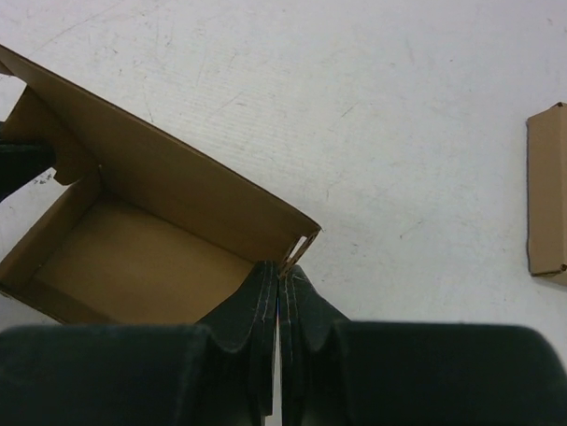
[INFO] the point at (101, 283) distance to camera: 22 cm
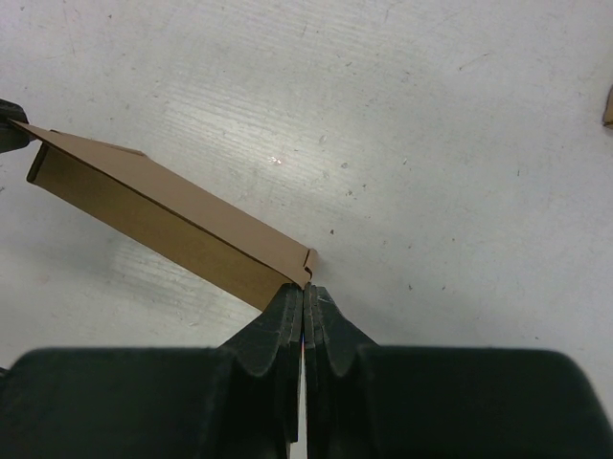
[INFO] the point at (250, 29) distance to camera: 24 cm
